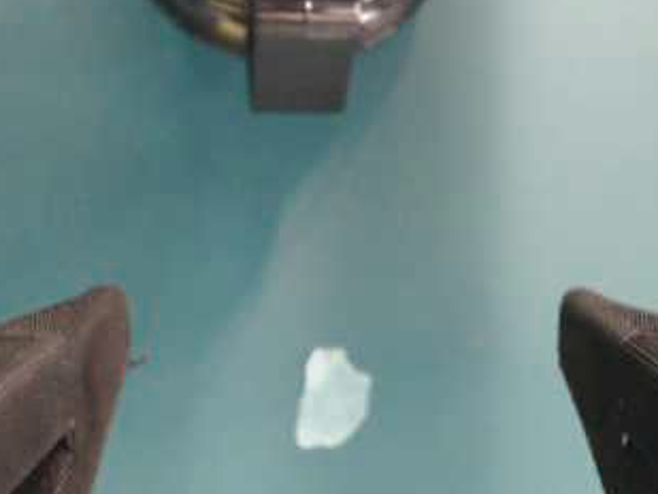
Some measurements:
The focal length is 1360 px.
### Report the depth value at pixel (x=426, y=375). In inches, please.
9.7

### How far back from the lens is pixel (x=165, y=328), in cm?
24.6

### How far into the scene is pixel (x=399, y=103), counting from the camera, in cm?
26.4

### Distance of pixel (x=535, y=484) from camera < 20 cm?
No.

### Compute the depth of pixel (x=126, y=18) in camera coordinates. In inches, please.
10.5

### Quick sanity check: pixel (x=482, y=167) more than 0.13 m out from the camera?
Yes.

